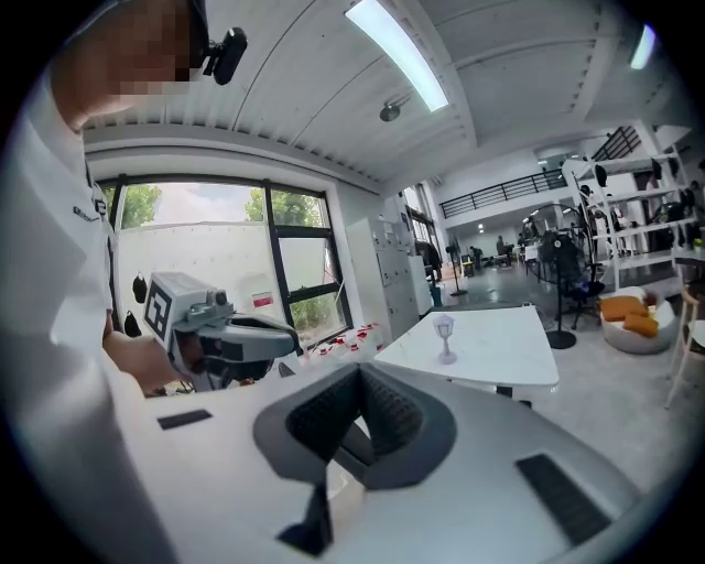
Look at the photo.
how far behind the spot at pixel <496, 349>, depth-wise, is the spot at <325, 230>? 6 feet
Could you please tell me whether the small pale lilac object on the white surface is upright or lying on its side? It is standing upright.
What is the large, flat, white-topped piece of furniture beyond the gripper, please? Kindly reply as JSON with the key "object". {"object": "table"}
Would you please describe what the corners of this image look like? Dark, from fisheye vignetting
